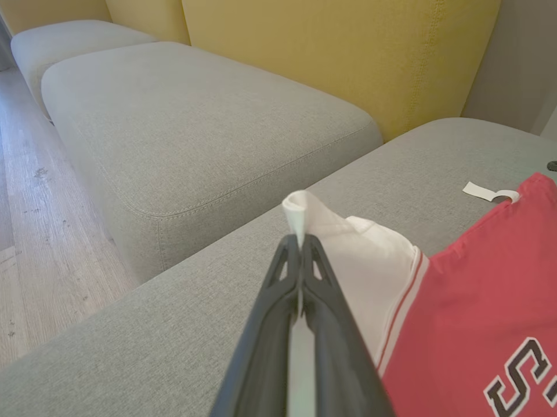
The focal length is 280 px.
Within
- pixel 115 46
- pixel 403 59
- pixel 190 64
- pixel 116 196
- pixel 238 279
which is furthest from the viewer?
pixel 115 46

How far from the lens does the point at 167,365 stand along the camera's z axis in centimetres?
21.1

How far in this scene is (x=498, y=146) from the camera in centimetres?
43.7

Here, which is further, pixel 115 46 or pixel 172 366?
pixel 115 46

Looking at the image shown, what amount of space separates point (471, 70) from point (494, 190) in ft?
1.720

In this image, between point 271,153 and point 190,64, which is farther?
point 190,64

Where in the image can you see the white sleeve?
(368, 255)

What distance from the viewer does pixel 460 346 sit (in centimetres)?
19.3

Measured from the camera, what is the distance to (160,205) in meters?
0.425

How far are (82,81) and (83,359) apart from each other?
85.1cm

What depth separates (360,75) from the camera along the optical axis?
678mm

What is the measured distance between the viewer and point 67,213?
3.158ft

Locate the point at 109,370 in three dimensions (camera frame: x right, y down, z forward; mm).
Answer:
(-129, 124, 215)

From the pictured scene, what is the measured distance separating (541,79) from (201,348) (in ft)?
3.052

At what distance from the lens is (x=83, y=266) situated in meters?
0.787

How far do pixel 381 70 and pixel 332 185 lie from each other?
40.2 cm

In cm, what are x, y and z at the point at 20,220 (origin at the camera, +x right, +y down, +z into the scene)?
(-84.1, 4.1, 94.8)

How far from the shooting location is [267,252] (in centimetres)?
29.4
